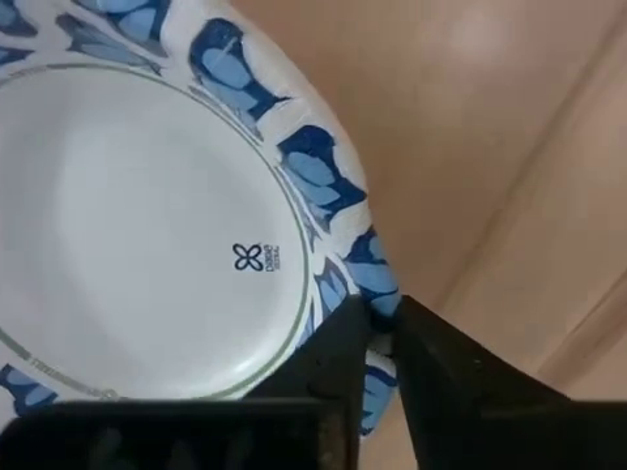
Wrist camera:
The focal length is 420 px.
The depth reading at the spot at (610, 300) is 160 mm.
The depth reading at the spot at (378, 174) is 147 mm.
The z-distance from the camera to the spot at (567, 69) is 128 mm.
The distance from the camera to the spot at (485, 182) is 145 mm.
